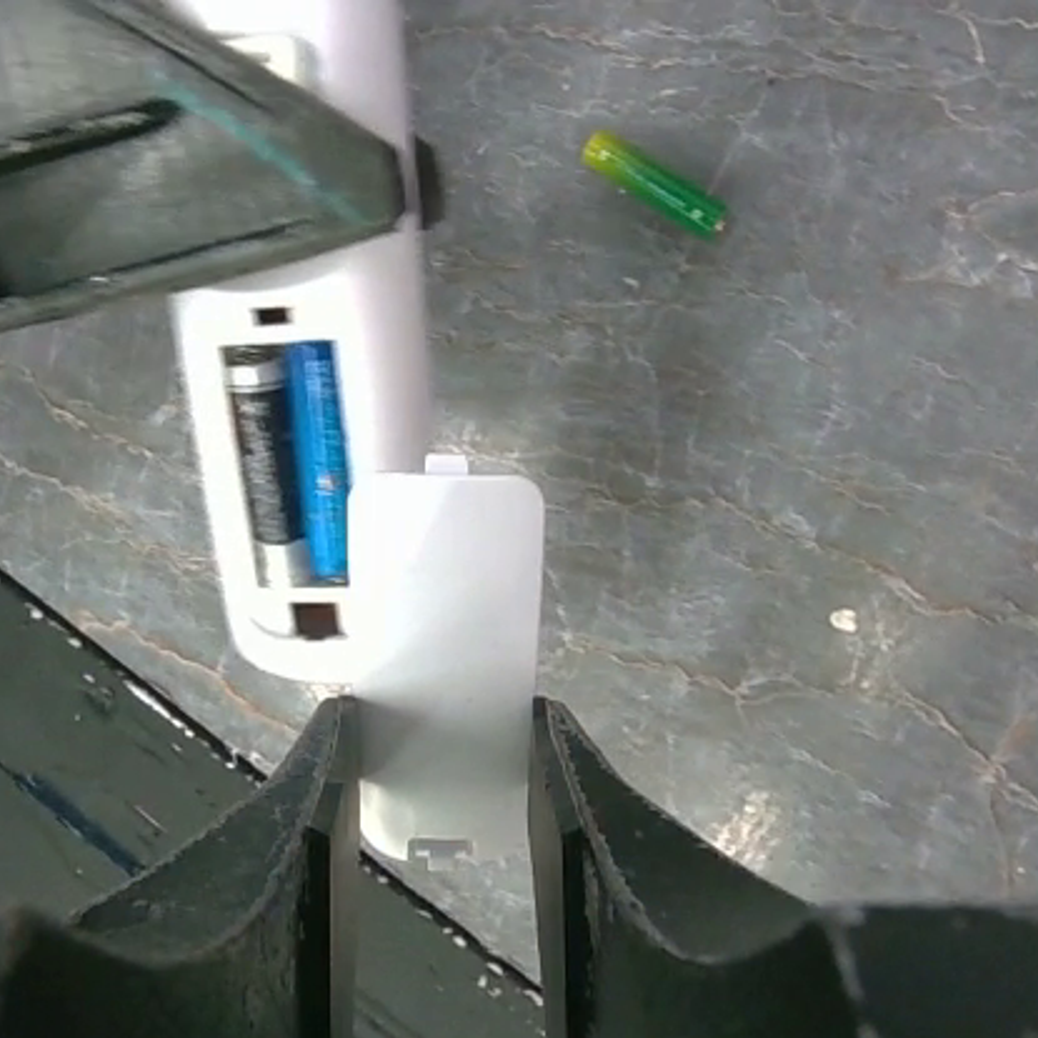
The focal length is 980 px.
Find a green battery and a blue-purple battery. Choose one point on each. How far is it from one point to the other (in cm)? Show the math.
Green battery: at (654, 181), depth ≈ 26.3 cm
Blue-purple battery: at (313, 463), depth ≈ 17.0 cm
Gap in the image plane ≈ 11.9 cm
Depth gap = 26.3 − 17.0 = 9.3 cm
Distance = √(gap in the image plane² + depth gap²) = √(11.9² + 9.3²) = 15.1 cm
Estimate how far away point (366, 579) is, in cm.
13.9
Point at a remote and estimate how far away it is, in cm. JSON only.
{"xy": [318, 301], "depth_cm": 16.1}
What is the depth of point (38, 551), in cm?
35.2
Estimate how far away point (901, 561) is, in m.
0.265
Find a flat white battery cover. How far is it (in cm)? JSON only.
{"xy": [448, 564], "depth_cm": 13.7}
